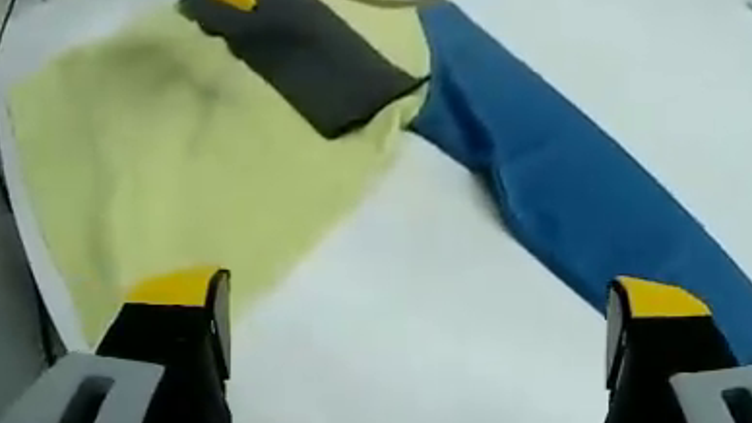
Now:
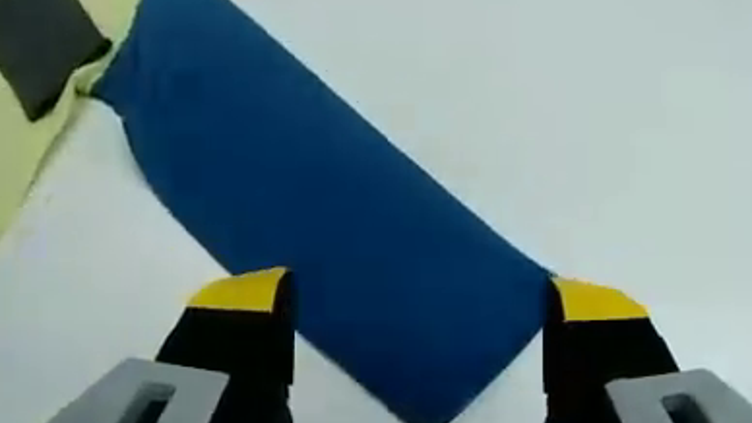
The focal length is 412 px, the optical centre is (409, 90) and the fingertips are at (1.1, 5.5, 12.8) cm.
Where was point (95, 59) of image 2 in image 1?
[409, 94]
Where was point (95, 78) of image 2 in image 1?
[414, 114]
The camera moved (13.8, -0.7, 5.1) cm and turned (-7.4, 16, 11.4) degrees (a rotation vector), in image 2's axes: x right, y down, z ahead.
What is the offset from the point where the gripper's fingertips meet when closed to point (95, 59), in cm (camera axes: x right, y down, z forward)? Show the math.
In image 1: (409, 94)
Lens distortion: too large to triangulate
Depth ≈ 22.7 cm
Right of the camera ≈ -22.1 cm
Down from the camera ≈ -2.2 cm
From the fingertips = (right, down, depth) - fingertips = (-22.1, -2.2, 22.7) - (1.1, 5.5, 12.8) = (-23.2, -7.7, 9.9) cm
Is that point where the fingertips would close? no
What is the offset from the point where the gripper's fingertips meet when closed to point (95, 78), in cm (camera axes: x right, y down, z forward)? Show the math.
In image 1: (414, 114)
Lens distortion: too large to triangulate
Depth ≈ 21.9 cm
Right of the camera ≈ -21.3 cm
Down from the camera ≈ -0.8 cm
From the fingertips = (right, down, depth) - fingertips = (-21.3, -0.8, 21.9) - (1.1, 5.5, 12.8) = (-22.4, -6.3, 9.1) cm
Is that point where the fingertips would close? no
